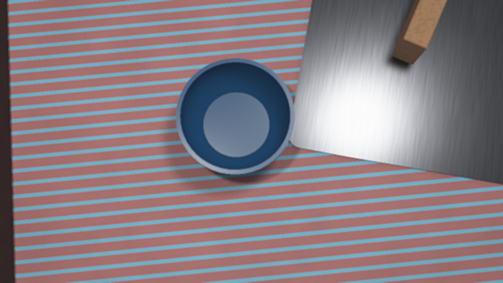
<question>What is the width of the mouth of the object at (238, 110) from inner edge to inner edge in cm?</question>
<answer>8.6 centimeters</answer>
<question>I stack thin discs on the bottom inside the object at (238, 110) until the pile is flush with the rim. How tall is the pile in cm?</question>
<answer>3.5 centimeters</answer>
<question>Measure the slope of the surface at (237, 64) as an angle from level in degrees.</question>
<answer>81°</answer>
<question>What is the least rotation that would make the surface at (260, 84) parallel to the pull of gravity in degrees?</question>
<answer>32°</answer>
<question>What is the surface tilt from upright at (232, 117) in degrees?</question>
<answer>90°</answer>
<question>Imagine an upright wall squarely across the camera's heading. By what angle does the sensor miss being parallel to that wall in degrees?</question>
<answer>80°</answer>
